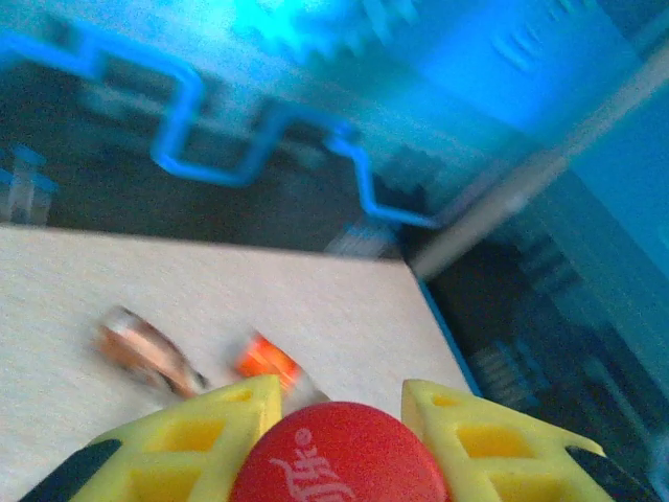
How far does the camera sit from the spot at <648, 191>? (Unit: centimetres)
67.6 centimetres
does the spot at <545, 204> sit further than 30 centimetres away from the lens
yes
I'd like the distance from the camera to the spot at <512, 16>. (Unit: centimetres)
51.9 centimetres
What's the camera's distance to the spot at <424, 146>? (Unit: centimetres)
67.5 centimetres
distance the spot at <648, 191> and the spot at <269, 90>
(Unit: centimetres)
64.1 centimetres
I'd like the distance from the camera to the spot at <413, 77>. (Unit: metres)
0.549 metres
